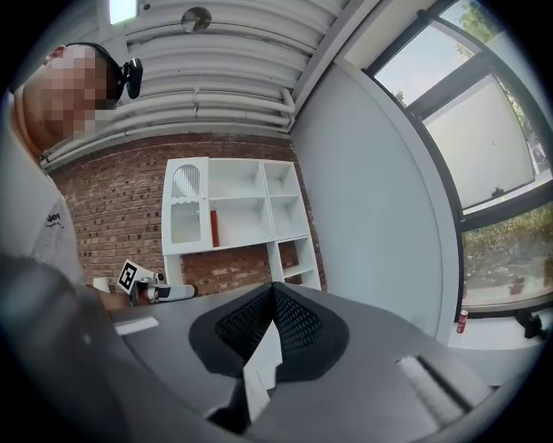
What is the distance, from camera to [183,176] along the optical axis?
744 mm

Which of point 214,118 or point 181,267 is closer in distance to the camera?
point 181,267

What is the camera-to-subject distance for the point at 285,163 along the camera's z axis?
3.486 feet

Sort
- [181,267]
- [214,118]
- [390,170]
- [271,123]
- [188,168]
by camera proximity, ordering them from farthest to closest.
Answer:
[271,123] → [214,118] → [181,267] → [188,168] → [390,170]

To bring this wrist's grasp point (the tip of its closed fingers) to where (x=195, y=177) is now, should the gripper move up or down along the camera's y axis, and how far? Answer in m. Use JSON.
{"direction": "up", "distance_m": 0.336}

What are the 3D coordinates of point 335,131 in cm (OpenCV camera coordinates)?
(50.9, -77.7, 95.4)

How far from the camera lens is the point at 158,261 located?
795 millimetres

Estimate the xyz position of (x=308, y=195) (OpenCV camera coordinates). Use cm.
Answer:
(35.1, -28.7, 145.6)

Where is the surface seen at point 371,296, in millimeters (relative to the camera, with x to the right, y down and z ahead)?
(725, 589, 797)

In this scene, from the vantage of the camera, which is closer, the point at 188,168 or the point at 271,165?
the point at 188,168

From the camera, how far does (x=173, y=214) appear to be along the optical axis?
69.3 centimetres

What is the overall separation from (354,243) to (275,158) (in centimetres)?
119.5

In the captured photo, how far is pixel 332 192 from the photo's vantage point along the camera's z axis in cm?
112.0

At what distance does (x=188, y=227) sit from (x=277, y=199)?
66.8 cm

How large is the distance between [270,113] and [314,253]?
1.544m

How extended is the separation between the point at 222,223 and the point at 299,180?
97.6cm

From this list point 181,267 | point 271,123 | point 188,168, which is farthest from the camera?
point 271,123

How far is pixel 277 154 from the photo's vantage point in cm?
144.9

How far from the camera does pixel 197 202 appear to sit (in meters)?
0.730

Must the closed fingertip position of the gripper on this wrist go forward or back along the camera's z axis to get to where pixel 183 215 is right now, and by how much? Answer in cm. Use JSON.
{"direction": "forward", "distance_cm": 62.2}

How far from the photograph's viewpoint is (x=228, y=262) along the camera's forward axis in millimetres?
1003

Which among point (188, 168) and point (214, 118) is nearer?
point (188, 168)

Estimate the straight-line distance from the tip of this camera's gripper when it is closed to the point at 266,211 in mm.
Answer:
827

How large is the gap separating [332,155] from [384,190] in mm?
564

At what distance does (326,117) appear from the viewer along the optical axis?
1.009 metres

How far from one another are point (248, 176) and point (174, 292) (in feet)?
3.612

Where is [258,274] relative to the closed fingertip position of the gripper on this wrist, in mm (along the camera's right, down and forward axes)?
(-152, 415, 959)
